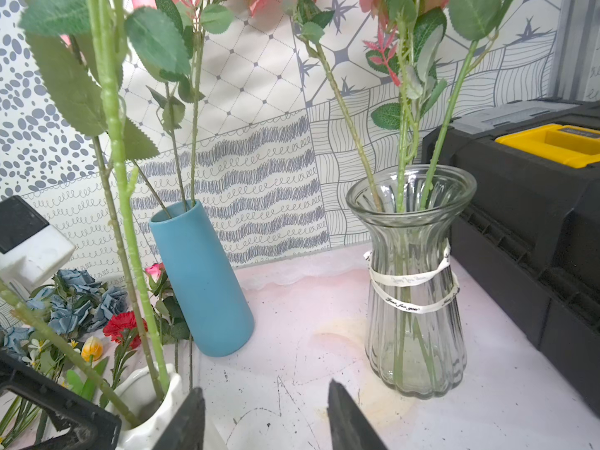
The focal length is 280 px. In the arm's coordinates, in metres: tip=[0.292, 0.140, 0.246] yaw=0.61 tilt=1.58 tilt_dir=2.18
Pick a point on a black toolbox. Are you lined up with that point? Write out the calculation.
Black toolbox: pixel (557, 223)
Where the gripper would land if it went straight down: below the picture
Gap right in the picture ≈ 0.240 m
Gap up in the picture ≈ 0.160 m
Picture right, in the arm's axes = (cos(yaw), sin(yaw)) = (cos(0.61), sin(0.61)) = (0.820, 0.573)
Picture up, in the arm's axes = (-sin(yaw), cos(yaw)) = (-0.573, 0.820)
Move = gap right · picture right + gap up · picture up = 0.240 · (0.820, 0.573) + 0.160 · (-0.573, 0.820) = (0.105, 0.269) m
Goal = tip + move = (0.292, 0.140) + (0.105, 0.269) = (0.397, 0.409) m
Length of the move = √(0.105² + 0.269²) = 0.289 m
Lined up (within 0.02 m)? 0.289 ≥ 0.02, so no
